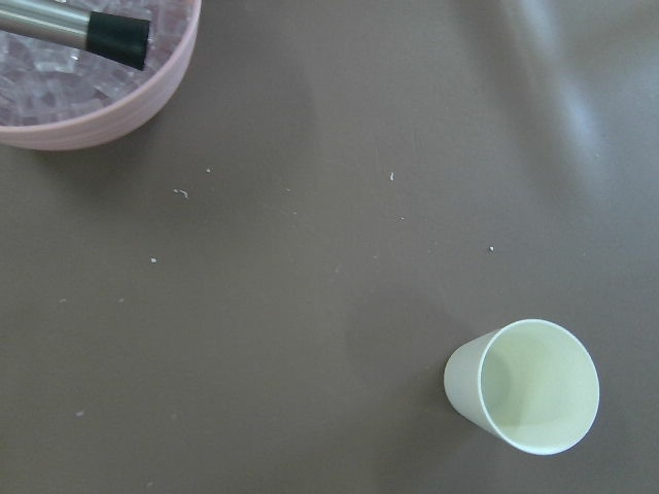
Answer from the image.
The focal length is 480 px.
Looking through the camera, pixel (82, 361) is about 32.7 cm away.
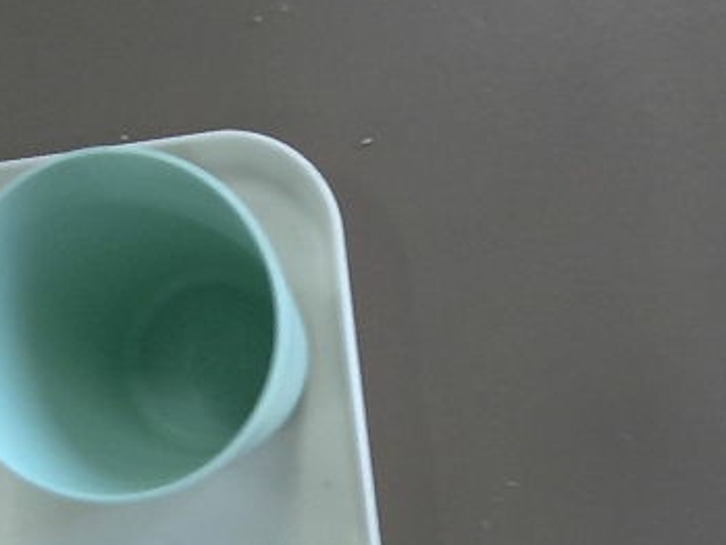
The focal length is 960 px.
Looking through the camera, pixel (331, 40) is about 30.0 cm away.
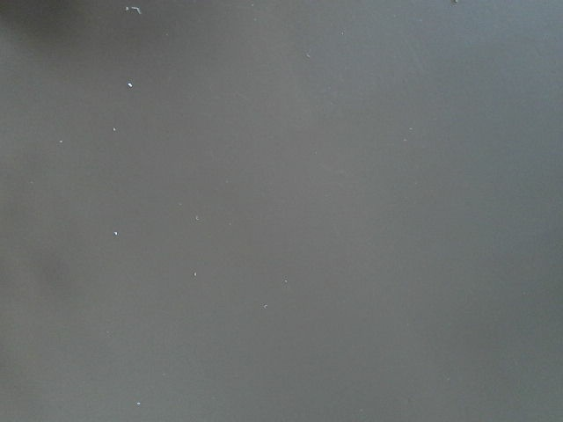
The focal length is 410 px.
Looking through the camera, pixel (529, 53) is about 33.4 cm away.
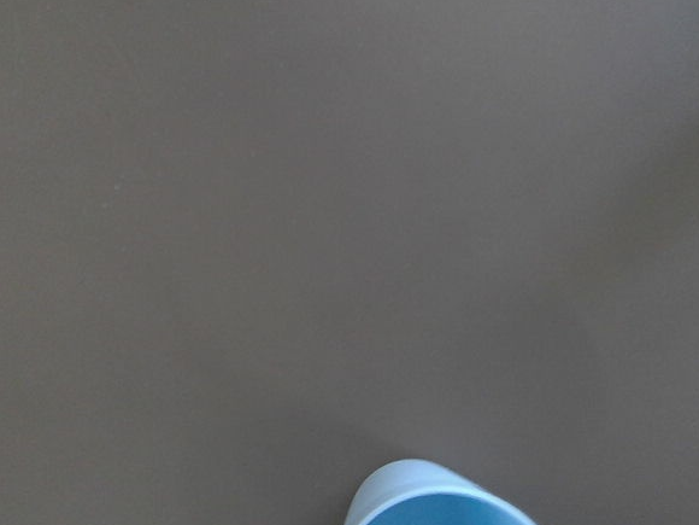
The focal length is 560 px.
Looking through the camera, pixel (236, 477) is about 25.7 cm away.
